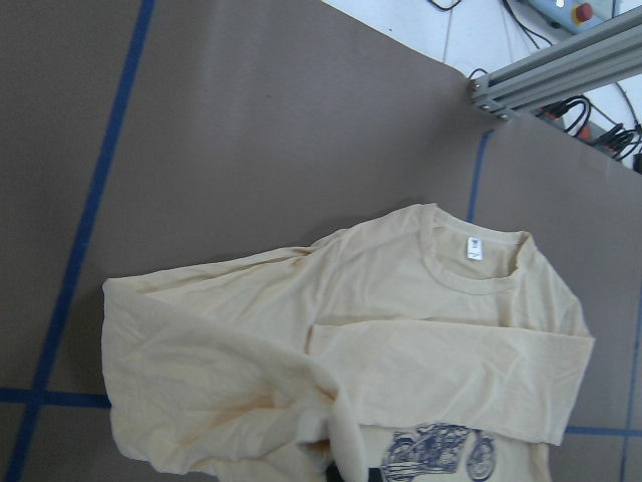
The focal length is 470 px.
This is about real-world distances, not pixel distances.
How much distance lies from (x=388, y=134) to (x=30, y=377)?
39.3cm

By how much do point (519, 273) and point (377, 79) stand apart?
11.75 inches

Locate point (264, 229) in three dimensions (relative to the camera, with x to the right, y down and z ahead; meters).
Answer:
(-0.053, -0.013, 0.430)

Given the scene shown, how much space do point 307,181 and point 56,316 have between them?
242mm

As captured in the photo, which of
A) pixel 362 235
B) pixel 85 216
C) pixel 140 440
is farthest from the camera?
pixel 362 235

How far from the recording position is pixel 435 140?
1.763 ft

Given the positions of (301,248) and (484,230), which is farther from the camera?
(484,230)

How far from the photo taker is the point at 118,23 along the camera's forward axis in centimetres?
37.5

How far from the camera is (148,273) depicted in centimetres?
37.9

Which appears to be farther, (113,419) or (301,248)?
(301,248)

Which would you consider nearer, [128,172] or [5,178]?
[5,178]

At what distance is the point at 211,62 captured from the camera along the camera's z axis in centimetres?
41.2

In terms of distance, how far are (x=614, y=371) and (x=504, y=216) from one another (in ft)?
1.065

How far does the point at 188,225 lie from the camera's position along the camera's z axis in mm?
396

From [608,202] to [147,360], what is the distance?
0.684 metres

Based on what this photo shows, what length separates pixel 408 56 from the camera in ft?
1.710

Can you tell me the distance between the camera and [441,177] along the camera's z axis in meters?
0.540

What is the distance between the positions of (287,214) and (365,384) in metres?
0.188

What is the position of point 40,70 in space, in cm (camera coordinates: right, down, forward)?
(-21.0, -12.9, 34.7)

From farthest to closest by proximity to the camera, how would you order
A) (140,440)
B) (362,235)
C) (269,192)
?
1. (362,235)
2. (269,192)
3. (140,440)

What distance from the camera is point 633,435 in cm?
71.7

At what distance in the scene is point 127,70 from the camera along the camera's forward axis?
14.85 inches

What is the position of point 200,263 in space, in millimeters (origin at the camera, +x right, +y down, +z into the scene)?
(-104, 17, 400)
